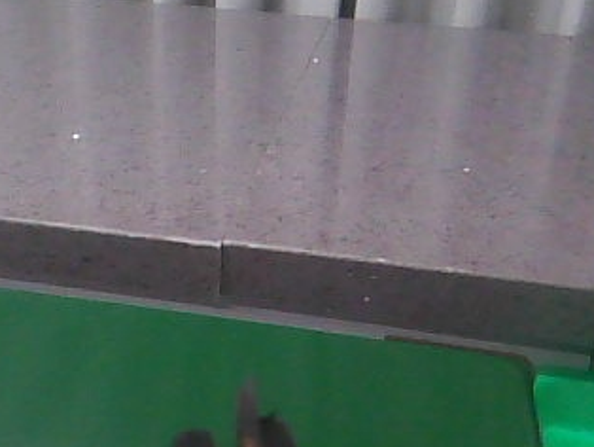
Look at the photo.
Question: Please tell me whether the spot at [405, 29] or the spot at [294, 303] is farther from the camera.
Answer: The spot at [405, 29] is more distant.

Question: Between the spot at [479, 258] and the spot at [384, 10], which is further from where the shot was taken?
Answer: Farther: the spot at [384, 10]

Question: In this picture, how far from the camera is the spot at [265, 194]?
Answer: That's 63.5 centimeters.

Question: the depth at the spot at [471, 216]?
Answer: Maybe 62.6 centimeters.

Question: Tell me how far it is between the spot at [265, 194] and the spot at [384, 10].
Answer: approx 58.3 centimeters

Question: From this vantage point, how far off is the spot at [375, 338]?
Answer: Roughly 57.2 centimeters.

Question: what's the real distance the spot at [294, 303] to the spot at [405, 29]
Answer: Approximately 60.1 centimeters.

